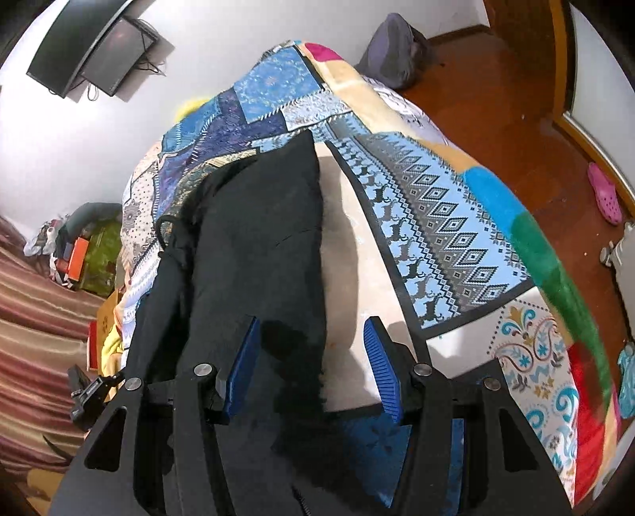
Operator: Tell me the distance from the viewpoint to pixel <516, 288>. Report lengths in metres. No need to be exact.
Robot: approx. 0.11m
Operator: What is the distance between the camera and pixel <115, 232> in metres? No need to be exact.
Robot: approx. 1.36m
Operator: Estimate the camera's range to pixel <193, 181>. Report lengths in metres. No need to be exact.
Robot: approx. 0.34m
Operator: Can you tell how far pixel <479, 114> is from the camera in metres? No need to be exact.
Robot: approx. 0.72m
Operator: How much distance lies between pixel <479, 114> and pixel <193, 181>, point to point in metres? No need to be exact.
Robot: approx. 1.11m
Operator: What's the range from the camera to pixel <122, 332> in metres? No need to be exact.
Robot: approx. 0.49m
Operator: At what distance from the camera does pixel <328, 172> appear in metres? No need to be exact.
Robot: approx. 0.21m
